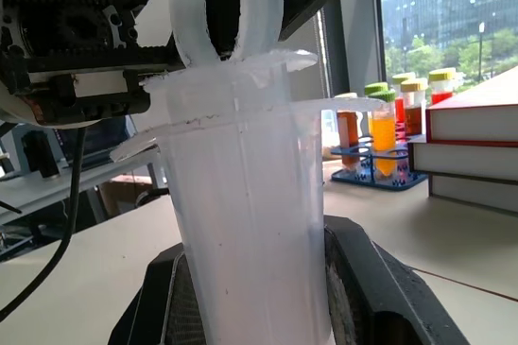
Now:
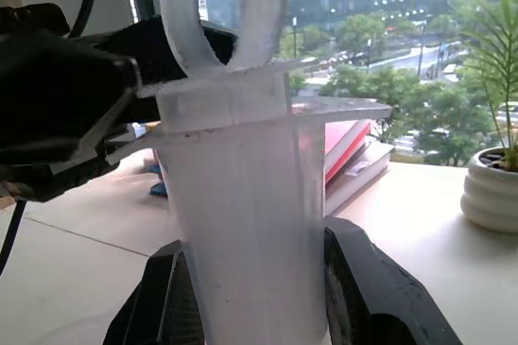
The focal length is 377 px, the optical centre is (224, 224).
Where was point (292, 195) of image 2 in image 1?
moved
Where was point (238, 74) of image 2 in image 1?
moved
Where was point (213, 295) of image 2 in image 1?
moved
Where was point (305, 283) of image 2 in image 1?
moved
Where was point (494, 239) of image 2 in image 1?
out of view
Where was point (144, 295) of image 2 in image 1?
on the gripper
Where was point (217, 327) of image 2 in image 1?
moved
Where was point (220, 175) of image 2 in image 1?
moved
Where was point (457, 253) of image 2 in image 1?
out of view
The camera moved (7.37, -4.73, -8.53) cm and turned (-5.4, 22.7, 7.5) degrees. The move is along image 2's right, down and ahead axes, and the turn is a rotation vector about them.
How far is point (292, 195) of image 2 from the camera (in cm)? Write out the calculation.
Same point in image 1: it moved, so can't triangulate
Estimated depth ≈ 7.9 cm
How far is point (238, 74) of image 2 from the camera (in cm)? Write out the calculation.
Same point in image 1: it moved, so can't triangulate
Estimated depth ≈ 7.0 cm
